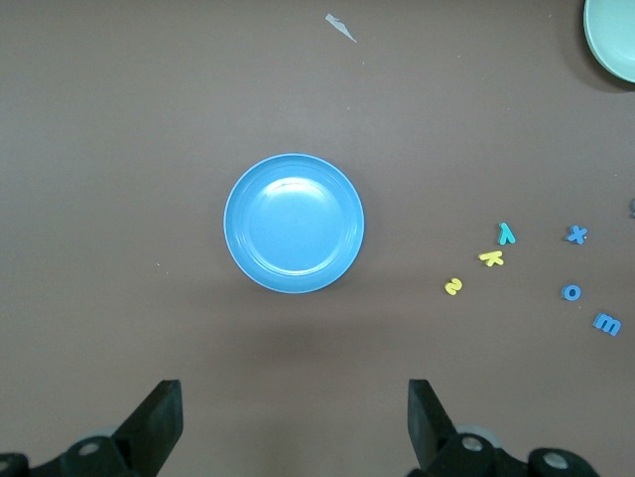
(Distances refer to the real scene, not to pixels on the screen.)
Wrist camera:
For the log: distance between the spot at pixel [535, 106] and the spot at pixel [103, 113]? approx 0.62 m
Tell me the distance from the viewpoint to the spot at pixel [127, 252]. 0.57 m from the camera.
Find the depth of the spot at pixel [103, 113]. It's about 0.54 m away.
